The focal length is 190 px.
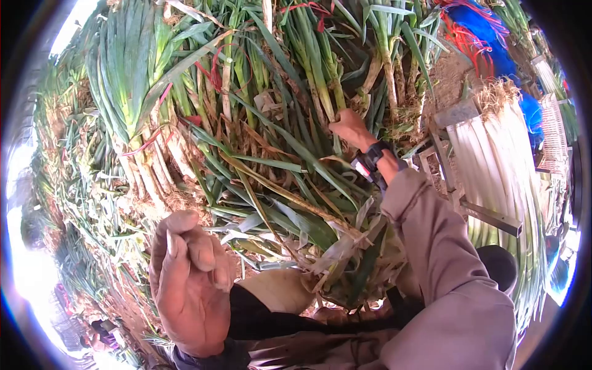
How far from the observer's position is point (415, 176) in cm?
29.8

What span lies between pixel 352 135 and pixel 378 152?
0.262 ft

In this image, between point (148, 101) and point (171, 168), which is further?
point (171, 168)

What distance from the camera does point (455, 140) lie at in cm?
36.5

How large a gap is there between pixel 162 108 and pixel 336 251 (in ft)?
2.23

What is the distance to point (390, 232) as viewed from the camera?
44.2 cm

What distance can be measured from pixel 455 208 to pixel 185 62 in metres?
0.93

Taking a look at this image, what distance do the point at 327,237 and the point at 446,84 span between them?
0.81 metres

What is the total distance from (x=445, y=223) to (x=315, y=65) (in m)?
0.57

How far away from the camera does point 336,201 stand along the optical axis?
0.50 m

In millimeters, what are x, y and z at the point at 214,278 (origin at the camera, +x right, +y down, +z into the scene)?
(-59, 69, 117)

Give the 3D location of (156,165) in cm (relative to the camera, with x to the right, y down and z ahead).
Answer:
(-43.4, -5.8, 47.6)

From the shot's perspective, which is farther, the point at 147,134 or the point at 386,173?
the point at 147,134

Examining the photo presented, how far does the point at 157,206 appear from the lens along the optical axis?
492mm

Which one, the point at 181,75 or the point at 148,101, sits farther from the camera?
the point at 181,75

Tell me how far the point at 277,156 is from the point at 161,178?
388 millimetres

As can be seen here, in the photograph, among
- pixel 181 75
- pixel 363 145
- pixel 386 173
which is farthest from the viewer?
pixel 181 75

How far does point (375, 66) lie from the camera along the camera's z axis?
1.773 ft

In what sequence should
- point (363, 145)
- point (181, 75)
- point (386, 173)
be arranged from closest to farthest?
1. point (386, 173)
2. point (363, 145)
3. point (181, 75)

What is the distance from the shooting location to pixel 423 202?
27.3 cm

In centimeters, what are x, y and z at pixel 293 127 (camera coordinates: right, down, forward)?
(-0.5, -18.4, 59.5)

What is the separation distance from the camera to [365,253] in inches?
17.12

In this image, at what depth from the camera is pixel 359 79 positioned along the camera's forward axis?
22.96 inches
